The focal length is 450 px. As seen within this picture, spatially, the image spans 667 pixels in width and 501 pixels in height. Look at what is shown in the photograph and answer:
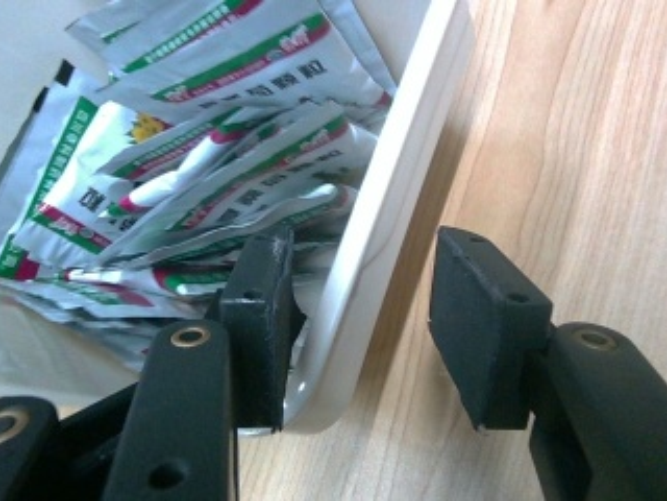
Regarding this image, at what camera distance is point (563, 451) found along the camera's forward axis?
6.6cm

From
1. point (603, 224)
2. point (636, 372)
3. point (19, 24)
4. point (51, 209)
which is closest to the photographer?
point (636, 372)

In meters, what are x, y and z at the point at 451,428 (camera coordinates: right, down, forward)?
(0.034, 0.052, 0.132)

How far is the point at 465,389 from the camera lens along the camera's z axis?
8.6 centimetres

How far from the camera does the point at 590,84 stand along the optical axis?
0.486 ft

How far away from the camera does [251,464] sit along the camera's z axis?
0.16 m

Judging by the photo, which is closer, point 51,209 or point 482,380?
point 482,380

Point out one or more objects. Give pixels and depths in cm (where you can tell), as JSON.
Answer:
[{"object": "bare wooden table", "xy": [632, 157], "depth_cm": 13.3}, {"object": "white tray", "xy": [372, 251]}, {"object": "foil sachets", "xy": [194, 178]}]

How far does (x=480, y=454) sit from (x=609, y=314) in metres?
0.05

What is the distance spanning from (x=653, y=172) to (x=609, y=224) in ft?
0.06

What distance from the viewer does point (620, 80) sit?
5.65 inches

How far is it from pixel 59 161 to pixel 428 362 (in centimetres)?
14.9

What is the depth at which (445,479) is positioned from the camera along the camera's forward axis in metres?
0.13

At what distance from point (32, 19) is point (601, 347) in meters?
0.22

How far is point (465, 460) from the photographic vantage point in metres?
0.13

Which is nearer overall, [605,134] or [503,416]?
[503,416]

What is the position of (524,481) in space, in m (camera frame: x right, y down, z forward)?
(0.049, 0.059, 0.117)

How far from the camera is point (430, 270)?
0.509ft
